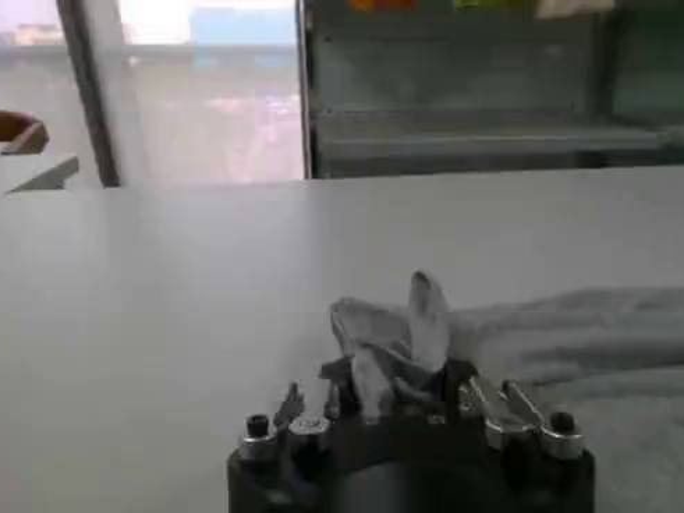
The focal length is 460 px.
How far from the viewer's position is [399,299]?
0.904 ft

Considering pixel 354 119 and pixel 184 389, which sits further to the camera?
pixel 354 119

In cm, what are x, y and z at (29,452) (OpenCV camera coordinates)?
(-12.1, 7.6, 18.4)

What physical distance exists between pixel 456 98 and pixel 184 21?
889 millimetres

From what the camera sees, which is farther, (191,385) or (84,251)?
(84,251)

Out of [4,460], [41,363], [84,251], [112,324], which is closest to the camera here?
[4,460]

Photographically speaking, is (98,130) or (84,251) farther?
(98,130)

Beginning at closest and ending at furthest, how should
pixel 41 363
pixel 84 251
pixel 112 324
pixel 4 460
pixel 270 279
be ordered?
pixel 4 460, pixel 41 363, pixel 112 324, pixel 270 279, pixel 84 251

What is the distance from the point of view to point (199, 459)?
17.7cm

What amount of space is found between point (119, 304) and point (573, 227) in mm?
336

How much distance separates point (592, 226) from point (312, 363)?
10.81 inches

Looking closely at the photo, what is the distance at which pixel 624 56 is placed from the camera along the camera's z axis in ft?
4.348

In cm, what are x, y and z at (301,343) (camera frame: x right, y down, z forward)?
(-2.1, 4.5, 23.9)

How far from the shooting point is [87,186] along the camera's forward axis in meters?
1.709

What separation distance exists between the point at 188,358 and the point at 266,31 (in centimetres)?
148.1

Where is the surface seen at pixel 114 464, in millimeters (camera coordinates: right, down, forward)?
(-86, 79, 176)

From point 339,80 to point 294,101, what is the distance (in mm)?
239

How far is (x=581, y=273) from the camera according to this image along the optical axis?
295 millimetres

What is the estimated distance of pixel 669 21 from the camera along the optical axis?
3.770ft

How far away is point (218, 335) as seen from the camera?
0.817 ft

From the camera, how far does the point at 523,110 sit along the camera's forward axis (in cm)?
121.6

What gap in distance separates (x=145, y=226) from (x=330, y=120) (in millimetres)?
797

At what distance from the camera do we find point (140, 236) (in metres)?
0.370
